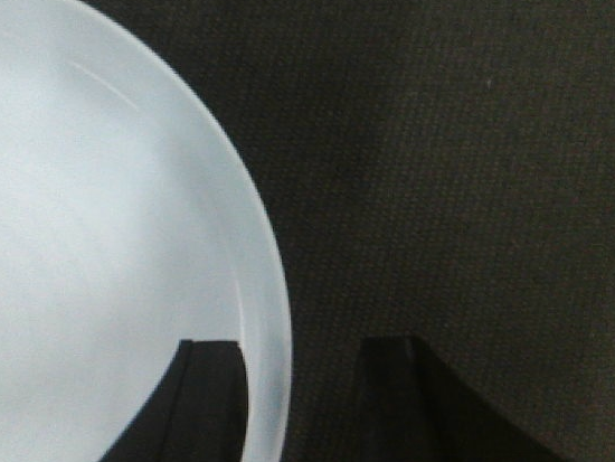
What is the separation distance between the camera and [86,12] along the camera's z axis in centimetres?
13.1

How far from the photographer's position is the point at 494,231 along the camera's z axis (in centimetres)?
16.2

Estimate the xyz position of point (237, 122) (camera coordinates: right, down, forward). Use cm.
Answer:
(-2.0, -3.1, 15.5)

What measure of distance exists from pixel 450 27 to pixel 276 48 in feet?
0.171

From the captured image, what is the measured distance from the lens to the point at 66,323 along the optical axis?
144mm

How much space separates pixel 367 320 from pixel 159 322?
0.057 metres

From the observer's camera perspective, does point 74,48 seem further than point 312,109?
No

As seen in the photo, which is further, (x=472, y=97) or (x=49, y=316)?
(x=472, y=97)

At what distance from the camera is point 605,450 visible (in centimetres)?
16.1

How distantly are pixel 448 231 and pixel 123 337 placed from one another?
0.310 feet

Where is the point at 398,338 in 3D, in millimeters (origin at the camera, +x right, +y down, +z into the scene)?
(17, 20, 105)

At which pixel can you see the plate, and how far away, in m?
(75,254), 0.145 m

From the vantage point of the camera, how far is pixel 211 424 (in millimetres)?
82

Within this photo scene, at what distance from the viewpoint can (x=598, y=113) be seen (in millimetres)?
170

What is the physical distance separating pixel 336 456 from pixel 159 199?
3.32 inches

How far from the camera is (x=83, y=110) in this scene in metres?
0.143

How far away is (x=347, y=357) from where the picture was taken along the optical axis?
0.155m
